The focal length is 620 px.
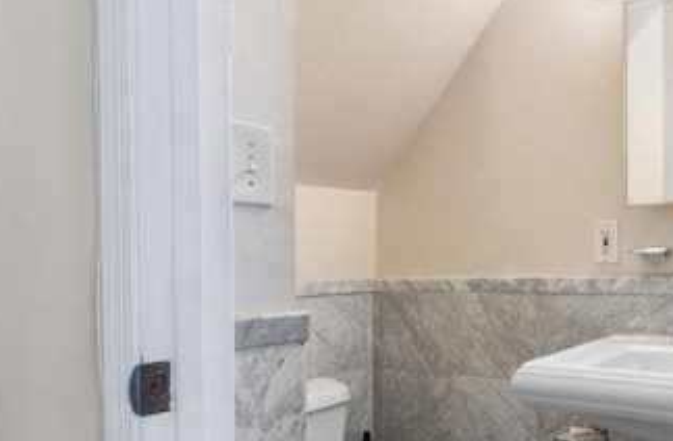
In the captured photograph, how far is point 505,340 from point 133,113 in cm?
152

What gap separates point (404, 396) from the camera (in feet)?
7.13

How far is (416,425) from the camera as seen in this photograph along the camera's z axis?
6.97ft

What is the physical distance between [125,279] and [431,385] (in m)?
1.60

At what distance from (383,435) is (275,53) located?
163 centimetres

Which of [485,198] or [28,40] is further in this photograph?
[485,198]

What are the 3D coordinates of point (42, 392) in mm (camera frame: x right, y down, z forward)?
(-308, 184, 674)

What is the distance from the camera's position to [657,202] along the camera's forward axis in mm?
1629

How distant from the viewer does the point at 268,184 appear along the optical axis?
0.97 meters

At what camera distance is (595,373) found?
1194 mm

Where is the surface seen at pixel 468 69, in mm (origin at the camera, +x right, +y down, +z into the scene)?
(453, -498, 2131)

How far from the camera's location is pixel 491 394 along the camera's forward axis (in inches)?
76.1

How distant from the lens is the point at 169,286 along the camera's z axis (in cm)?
68

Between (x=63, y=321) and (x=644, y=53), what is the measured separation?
1.62 meters

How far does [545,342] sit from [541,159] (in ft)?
1.88

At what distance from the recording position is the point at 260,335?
2.98ft

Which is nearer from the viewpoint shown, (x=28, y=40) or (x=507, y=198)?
(x=28, y=40)

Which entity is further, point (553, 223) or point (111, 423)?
point (553, 223)

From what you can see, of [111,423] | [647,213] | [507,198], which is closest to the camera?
[111,423]

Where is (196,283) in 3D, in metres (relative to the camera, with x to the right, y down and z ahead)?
(-0.15, 0.07, 0.69)

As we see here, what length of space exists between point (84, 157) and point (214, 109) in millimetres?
149

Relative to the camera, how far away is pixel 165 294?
0.68 meters

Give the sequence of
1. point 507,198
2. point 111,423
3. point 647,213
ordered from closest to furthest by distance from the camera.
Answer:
point 111,423, point 647,213, point 507,198
